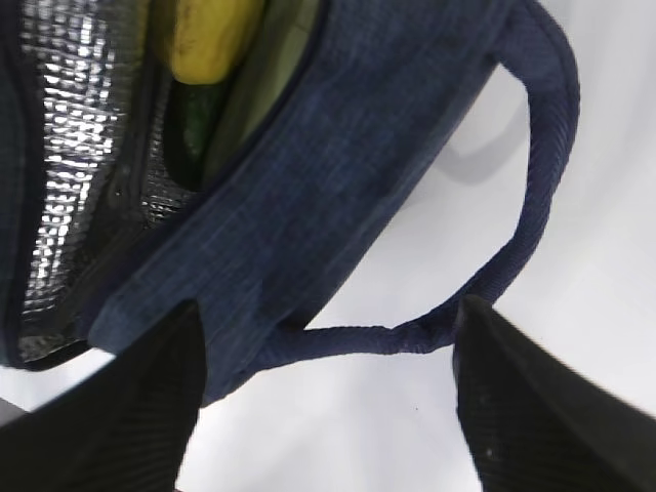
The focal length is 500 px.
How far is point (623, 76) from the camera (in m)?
0.221
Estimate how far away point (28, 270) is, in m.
0.163
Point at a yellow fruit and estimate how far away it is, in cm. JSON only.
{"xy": [201, 36], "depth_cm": 16.8}
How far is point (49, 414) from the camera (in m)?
0.073
